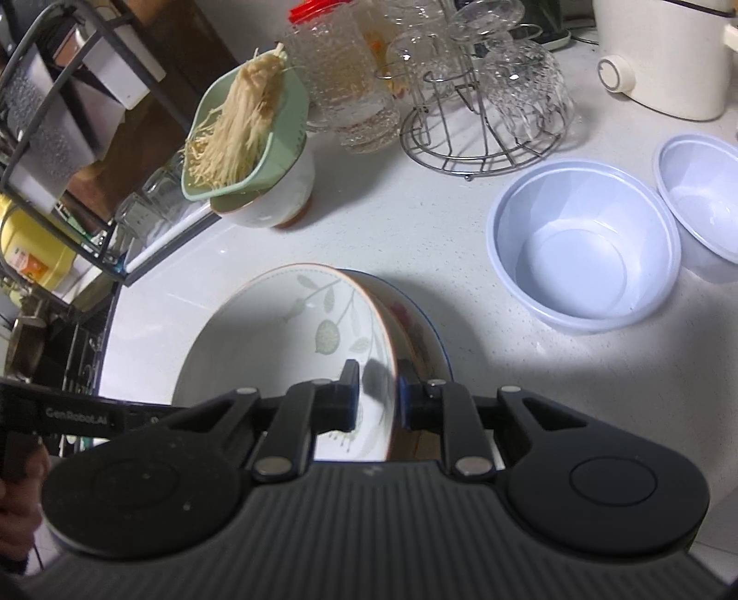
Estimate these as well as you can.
**Question:** Range to the point at (563,396)? [inches]
**Answer:** About 6.5 inches.

**Question:** From where this photo was taken, how far away is the point at (515,204)? [inches]
**Answer:** The camera is 8.0 inches from the point at (515,204).

**Question:** how far between the point at (515,204) and the point at (516,360)
[inches]
**Answer:** I get 3.9 inches.

**Question:** How far from the camera would you say the point at (463,317) is? [inches]
**Answer:** Estimated at 8.6 inches.

